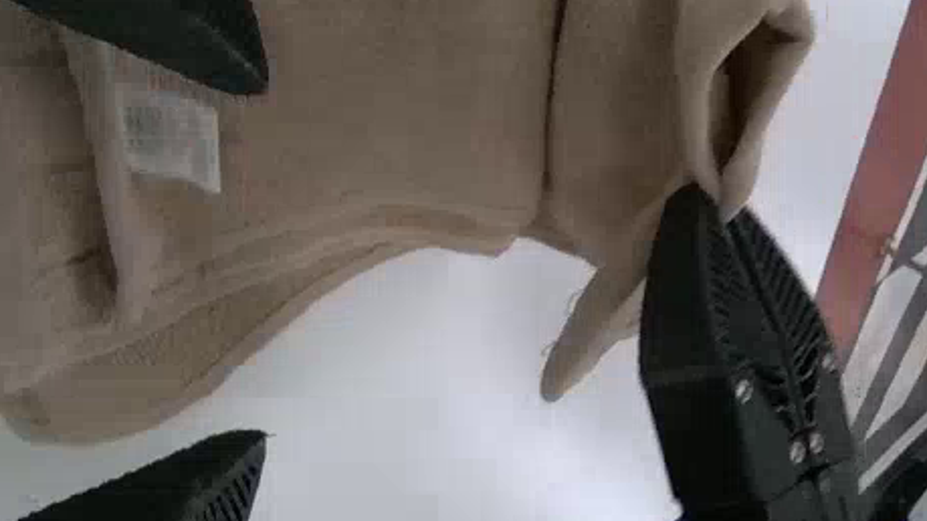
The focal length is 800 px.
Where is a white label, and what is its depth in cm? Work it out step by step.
Position in the image: (170, 132)
Opposite edges: (171, 95), (171, 178)
Apparent size = 178 − 95 = 83 px
Actual size ≈ 2.7 cm
Depth = focal length × actual size / apparent size = 800 × 2.7 / 83 = 26.0 cm
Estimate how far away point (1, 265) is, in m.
0.237
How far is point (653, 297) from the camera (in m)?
0.205
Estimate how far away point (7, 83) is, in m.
0.216
